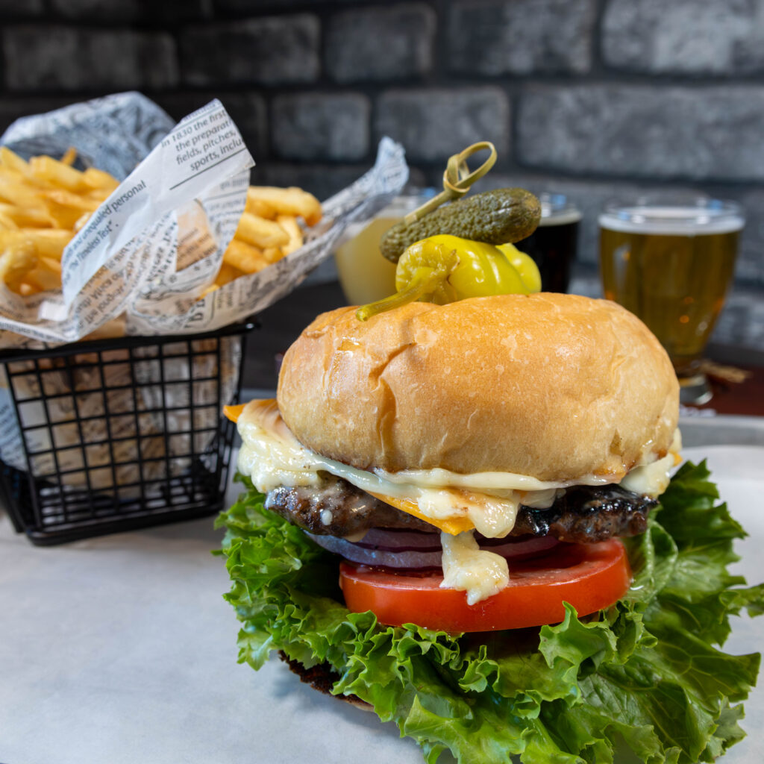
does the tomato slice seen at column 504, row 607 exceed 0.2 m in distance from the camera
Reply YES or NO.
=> YES
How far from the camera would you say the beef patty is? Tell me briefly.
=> Approximately 0.345 m.
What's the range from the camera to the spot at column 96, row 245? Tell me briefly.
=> Roughly 0.401 m from the viewpoint.
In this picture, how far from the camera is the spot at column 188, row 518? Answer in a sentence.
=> That's 0.489 m.
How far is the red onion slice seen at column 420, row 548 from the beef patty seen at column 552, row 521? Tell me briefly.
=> Estimated: 0.040 m.
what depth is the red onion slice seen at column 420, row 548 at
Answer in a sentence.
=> I'd estimate 0.361 m.
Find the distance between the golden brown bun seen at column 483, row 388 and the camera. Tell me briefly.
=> Roughly 0.331 m from the viewpoint.
